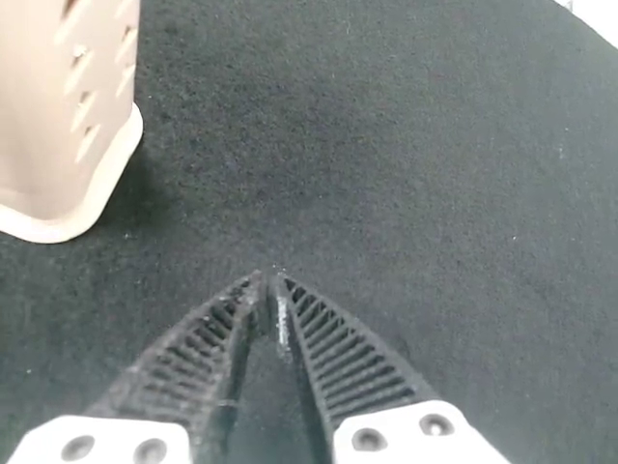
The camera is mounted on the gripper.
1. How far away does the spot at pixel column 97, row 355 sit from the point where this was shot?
Roughly 17.7 cm
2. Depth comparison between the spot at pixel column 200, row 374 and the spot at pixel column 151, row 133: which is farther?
The spot at pixel column 151, row 133
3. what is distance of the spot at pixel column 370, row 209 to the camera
Roughly 25.0 cm
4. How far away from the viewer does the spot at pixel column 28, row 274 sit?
Roughly 17.9 cm
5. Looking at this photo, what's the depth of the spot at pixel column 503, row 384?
Roughly 23.9 cm
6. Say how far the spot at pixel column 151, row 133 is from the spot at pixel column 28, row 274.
Roughly 8.6 cm
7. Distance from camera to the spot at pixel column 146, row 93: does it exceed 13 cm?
Yes
